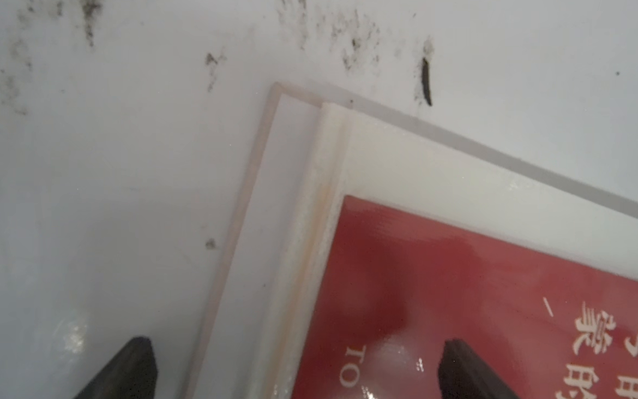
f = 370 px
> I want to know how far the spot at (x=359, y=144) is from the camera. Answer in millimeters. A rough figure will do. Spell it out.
One hundred twelve millimetres.
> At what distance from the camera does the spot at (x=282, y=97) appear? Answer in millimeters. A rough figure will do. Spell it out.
One hundred four millimetres.
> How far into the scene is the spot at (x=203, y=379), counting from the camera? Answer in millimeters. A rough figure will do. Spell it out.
One hundred six millimetres.
